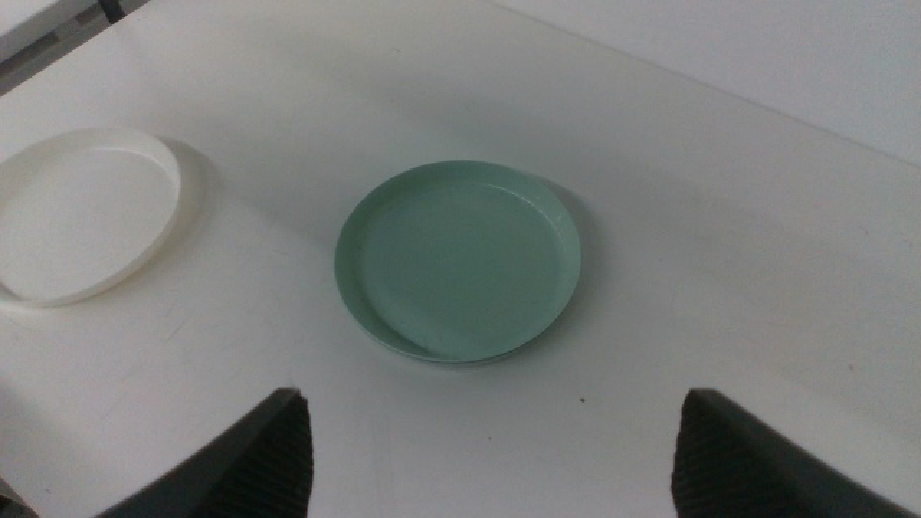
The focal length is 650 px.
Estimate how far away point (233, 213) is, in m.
0.556
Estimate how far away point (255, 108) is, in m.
0.636
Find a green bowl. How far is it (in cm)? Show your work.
Location: (458, 252)
Opposite edges: (336, 261), (579, 261)
Size in the image = 579 - 336 = 243 px
True size: about 18.5 cm
Depth = focal length * true size / size in the image = 650 * 18.5 / 243 = 49.5 cm
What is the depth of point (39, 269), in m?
0.528
